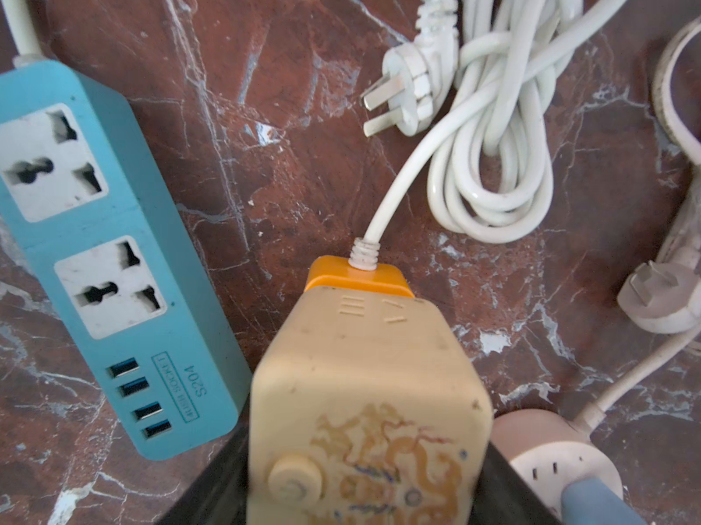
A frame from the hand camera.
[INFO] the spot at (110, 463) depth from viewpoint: 0.17 metres.
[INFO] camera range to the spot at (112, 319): 0.13 metres.
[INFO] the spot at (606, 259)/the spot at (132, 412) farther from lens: The spot at (606, 259).
